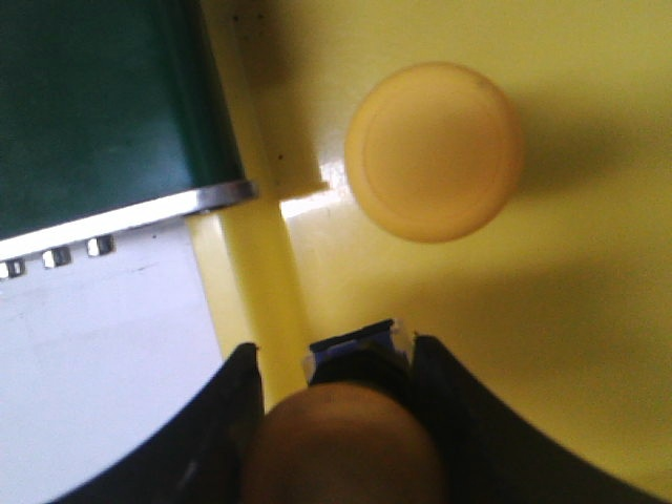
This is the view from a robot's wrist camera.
<question>How much is the width of the yellow button near x=435, y=141, in mm? Roughly is fine. Digits only.</question>
<answer>38</answer>
<question>Distance from the yellow button near x=435, y=141 to the yellow tray near x=551, y=299, in mm? Roughly is fine. Digits only.</question>
<answer>100</answer>
<question>Of the yellow button near x=435, y=141 and the yellow tray, which is a longer way from the camera?</question>
<answer>yellow tray</answer>
